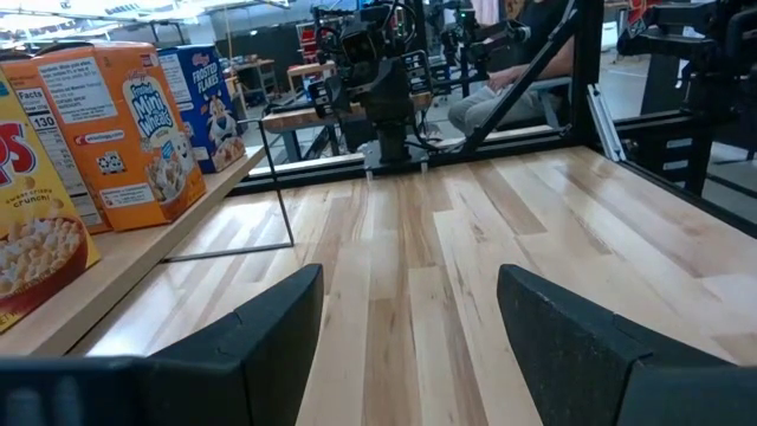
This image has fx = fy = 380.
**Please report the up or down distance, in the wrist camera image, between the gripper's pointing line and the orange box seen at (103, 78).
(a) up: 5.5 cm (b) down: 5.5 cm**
a

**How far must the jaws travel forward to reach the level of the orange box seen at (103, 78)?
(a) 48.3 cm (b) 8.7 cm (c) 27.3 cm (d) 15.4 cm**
d

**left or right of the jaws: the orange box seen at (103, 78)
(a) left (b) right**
a

